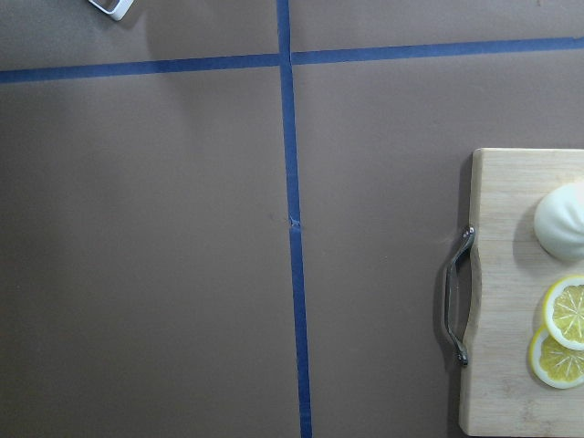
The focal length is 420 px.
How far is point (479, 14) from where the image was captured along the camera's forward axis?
1.108 ft

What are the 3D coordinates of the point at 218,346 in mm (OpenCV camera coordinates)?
(-63, 106, 361)

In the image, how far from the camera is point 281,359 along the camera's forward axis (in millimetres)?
362

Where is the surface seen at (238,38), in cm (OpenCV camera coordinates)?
(-4.3, -14.7, 34.1)

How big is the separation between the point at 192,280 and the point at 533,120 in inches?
12.19

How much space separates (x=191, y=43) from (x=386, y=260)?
238 mm

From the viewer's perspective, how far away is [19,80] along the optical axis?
1.130 feet

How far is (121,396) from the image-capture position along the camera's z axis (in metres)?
0.365

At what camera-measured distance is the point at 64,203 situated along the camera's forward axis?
1.156 feet

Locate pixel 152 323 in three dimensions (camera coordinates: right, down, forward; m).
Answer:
(-0.118, 0.087, 0.360)

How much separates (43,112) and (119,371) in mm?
226

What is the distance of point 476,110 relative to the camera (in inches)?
13.54

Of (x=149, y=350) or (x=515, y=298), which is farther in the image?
(x=149, y=350)

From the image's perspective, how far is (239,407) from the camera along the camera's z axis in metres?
0.365

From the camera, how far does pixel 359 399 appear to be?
36.4 centimetres

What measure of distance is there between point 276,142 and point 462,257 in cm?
18.0

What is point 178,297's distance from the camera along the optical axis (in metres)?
0.358

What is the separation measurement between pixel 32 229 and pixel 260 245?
0.628ft

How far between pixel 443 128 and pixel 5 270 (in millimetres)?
384

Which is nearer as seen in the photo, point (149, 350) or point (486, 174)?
point (486, 174)
